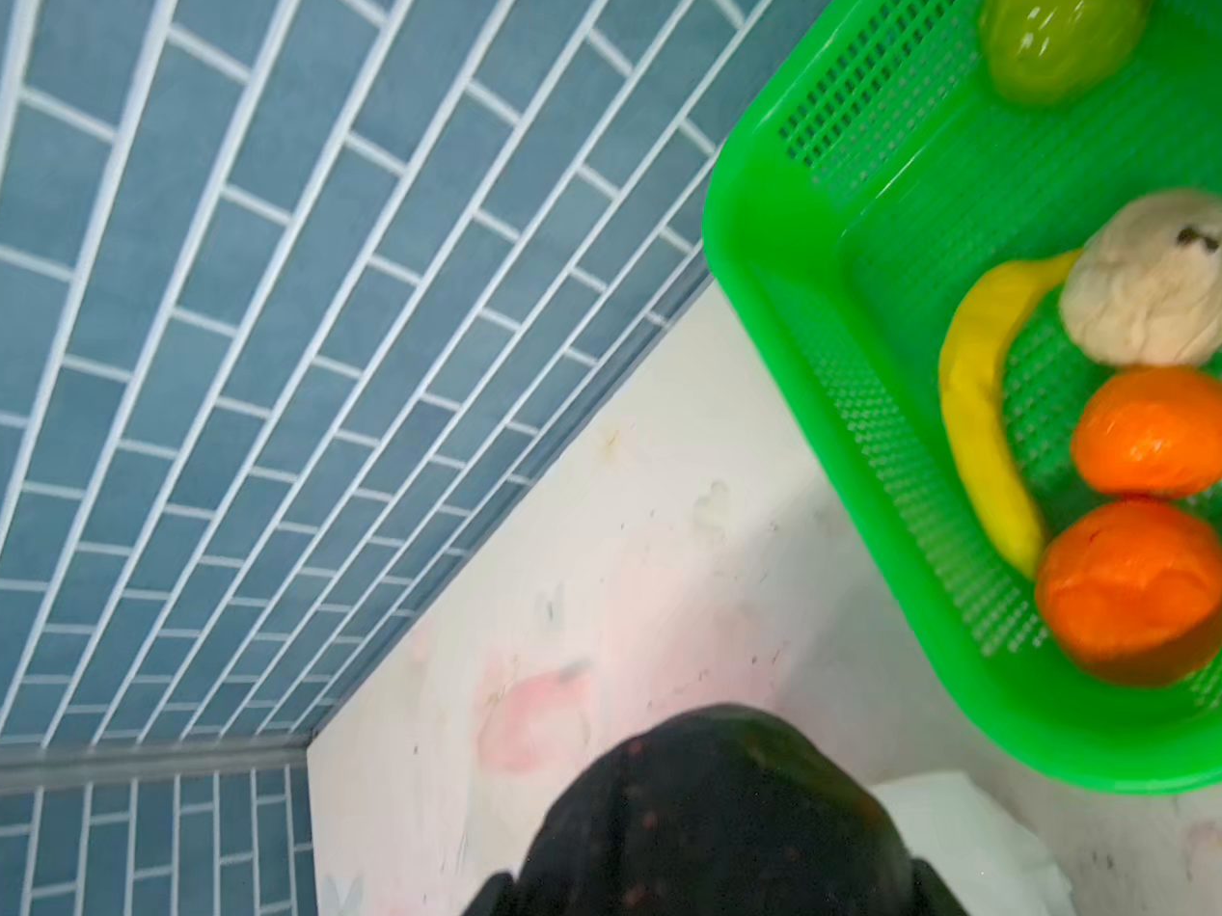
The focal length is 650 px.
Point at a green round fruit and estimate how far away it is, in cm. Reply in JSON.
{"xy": [1060, 11], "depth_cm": 30.4}
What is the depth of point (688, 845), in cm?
7.7
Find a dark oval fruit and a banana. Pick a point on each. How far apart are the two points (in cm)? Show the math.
Dark oval fruit: pixel (710, 823), depth: about 7.8 cm
Banana: pixel (980, 411), depth: about 32.9 cm
Difference in the image plane: about 16.6 cm
Depth difference = 32.9 - 7.8 = 25.1 cm
Straight-line distance = sqrt(difference in the image plane^2 + depth difference^2) = sqrt(16.6^2 + 25.1^2) = 30.1 cm
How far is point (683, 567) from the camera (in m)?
0.493
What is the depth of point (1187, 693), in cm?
24.7
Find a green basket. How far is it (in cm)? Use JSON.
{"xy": [768, 252], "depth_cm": 39.9}
